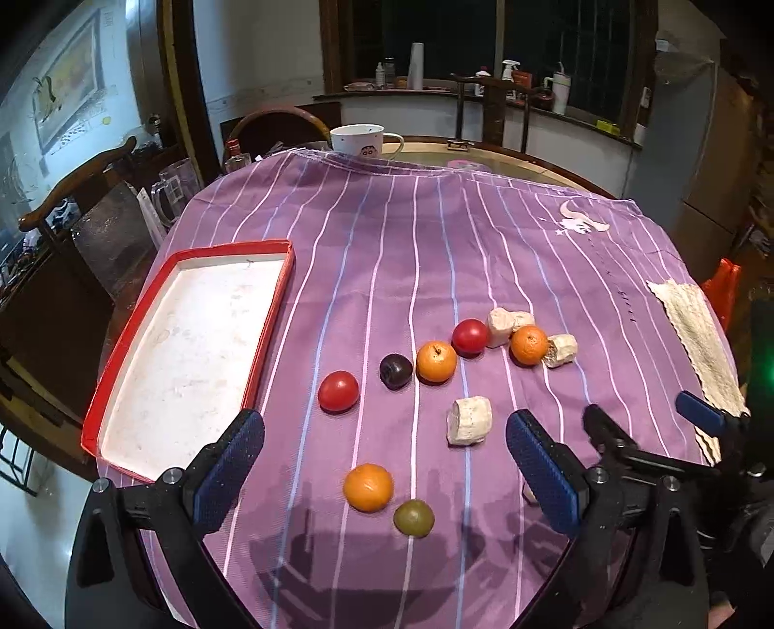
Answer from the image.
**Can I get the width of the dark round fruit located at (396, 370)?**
approximately 2.8 centimetres

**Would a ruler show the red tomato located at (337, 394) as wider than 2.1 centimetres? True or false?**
true

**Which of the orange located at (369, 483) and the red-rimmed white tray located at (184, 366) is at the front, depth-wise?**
the orange

